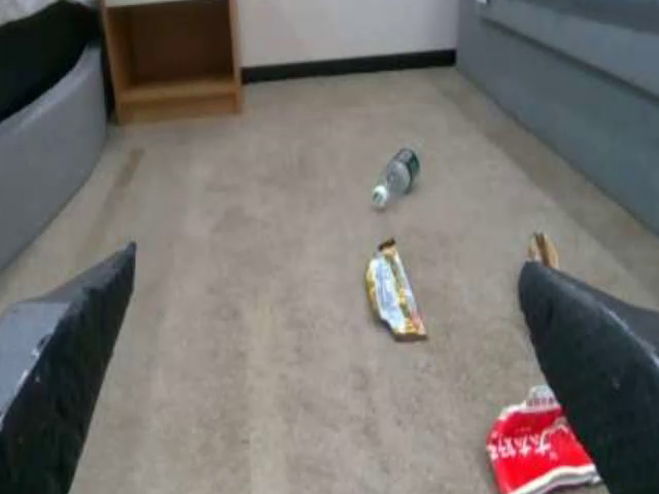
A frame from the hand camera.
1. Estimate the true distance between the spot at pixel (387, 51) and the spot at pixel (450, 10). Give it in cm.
25.1cm
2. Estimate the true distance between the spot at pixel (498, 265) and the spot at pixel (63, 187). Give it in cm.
94.6cm
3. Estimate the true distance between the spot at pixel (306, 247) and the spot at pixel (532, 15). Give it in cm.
80.5cm
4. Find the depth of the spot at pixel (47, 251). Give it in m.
0.974m
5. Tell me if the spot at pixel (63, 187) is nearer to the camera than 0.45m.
No
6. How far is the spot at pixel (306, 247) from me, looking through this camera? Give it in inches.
38.4in
